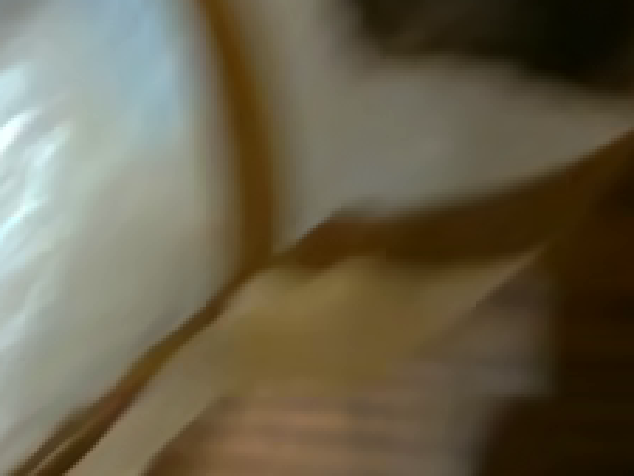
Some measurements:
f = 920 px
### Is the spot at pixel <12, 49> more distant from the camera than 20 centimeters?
no

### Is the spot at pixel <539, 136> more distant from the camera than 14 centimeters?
no

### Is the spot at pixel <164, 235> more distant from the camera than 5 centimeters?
yes

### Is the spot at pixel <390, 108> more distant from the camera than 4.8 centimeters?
yes

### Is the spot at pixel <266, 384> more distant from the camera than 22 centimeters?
no

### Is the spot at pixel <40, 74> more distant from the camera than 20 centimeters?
no

